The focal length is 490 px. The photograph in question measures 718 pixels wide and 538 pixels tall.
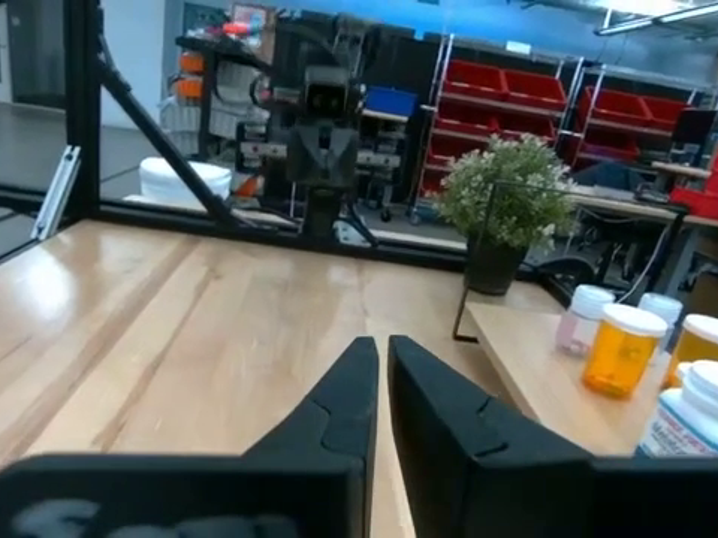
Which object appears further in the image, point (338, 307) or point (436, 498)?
point (338, 307)

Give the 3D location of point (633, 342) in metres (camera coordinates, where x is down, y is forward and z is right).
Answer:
(0.056, 0.374, 0.206)

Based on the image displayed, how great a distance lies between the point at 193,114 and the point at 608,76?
3.47 m

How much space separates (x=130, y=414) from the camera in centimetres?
33.8

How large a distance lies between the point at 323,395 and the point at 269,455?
0.02m

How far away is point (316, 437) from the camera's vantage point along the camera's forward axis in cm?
6.1

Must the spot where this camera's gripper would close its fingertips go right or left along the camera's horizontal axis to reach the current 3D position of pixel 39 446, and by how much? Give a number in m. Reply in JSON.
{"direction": "left", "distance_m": 0.209}

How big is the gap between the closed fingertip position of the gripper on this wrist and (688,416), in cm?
23.8

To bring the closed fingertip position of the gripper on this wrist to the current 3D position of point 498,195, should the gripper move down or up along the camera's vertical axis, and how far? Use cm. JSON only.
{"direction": "up", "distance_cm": 11.2}

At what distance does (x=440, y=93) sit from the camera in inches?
153.78

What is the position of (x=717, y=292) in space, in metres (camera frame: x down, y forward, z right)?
(0.143, 3.087, 2.204)

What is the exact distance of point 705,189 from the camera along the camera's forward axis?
2.59 metres

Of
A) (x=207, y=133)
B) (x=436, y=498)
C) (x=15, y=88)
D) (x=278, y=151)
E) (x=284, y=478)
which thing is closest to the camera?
(x=284, y=478)

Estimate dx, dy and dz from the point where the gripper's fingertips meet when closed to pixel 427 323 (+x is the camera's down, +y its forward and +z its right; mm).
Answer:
(46, 471, 75)

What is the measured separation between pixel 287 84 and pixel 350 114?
0.09m

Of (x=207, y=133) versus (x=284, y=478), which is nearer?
(x=284, y=478)

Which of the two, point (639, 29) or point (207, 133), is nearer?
point (207, 133)

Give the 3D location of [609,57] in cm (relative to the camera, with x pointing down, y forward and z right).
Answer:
(-180.8, 423.0, 213.0)

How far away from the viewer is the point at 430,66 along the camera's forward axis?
3.91 metres

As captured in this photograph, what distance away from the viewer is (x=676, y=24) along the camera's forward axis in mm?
4162

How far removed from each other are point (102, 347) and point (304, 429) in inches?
16.21

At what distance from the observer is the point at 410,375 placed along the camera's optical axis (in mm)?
84

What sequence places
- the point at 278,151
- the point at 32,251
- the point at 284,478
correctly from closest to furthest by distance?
the point at 284,478, the point at 278,151, the point at 32,251

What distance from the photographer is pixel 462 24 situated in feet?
13.49

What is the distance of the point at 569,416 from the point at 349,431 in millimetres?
346

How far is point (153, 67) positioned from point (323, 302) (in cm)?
440.4

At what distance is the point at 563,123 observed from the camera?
4.02 meters
